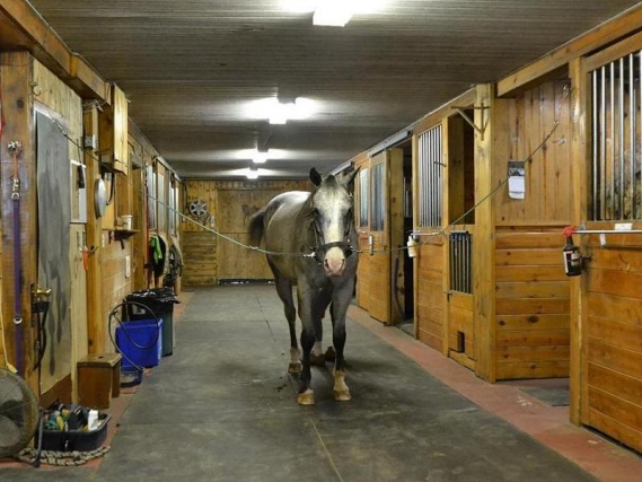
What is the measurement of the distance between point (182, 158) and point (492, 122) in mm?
6542

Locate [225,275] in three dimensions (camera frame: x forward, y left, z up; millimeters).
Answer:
(14585, 2338, -852)

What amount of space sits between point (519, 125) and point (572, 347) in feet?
6.49

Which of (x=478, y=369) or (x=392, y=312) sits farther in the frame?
(x=392, y=312)

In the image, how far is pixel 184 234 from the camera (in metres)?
14.0

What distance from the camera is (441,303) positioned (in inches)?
240

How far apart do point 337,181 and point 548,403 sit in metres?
2.15

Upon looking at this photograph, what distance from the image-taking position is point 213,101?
5.59 meters

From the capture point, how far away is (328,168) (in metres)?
12.2

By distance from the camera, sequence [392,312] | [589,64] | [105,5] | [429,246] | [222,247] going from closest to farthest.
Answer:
[105,5]
[589,64]
[429,246]
[392,312]
[222,247]

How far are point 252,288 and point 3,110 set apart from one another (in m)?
10.2

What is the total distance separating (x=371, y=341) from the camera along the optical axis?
267 inches

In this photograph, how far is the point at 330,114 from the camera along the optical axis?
6.30 m

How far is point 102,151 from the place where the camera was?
4751 millimetres

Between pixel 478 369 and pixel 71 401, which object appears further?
pixel 478 369

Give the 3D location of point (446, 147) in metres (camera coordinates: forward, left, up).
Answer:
(5.88, -1.22, 0.91)

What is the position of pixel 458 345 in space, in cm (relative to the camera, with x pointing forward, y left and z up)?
(563, -129, -98)

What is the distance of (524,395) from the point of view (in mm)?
4465

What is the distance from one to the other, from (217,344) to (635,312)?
4392 mm

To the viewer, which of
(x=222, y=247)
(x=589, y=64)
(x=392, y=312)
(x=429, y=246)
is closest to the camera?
(x=589, y=64)

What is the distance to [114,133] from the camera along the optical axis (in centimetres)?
475

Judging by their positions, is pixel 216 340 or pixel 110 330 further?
pixel 216 340

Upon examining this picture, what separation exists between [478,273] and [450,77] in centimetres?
161
